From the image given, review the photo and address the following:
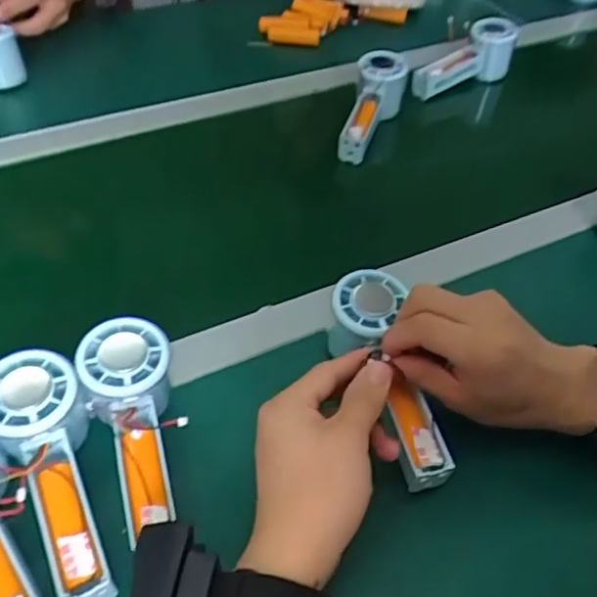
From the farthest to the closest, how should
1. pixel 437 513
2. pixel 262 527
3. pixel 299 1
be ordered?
pixel 299 1 > pixel 437 513 > pixel 262 527

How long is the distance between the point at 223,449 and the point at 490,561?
0.613ft

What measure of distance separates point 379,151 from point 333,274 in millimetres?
500

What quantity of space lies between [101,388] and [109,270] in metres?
0.711

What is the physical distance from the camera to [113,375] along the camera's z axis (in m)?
0.373

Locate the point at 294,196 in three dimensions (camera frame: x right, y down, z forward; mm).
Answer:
(-7, -171, 998)

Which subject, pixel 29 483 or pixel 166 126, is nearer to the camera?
pixel 29 483

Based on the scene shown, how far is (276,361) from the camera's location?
0.455m

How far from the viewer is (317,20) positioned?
33.42 inches

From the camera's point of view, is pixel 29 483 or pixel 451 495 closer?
pixel 29 483

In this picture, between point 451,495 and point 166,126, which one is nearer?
point 451,495

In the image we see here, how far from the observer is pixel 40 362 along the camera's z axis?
14.71 inches

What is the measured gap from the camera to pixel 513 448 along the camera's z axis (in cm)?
39.9

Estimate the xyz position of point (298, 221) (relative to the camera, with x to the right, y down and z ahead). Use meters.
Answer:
(-0.001, -0.137, 1.066)

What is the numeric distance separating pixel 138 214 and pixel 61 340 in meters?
0.317

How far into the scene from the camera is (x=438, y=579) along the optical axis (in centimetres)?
36.3

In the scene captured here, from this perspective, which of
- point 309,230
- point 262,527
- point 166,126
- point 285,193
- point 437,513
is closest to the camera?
point 262,527

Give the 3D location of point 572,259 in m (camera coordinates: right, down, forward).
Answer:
(0.253, -0.036, 0.553)

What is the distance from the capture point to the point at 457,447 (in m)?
0.391

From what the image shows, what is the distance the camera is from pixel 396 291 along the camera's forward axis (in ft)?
1.405

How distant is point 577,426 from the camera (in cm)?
38.2

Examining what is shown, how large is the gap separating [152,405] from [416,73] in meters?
0.552

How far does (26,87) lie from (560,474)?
2.316 feet
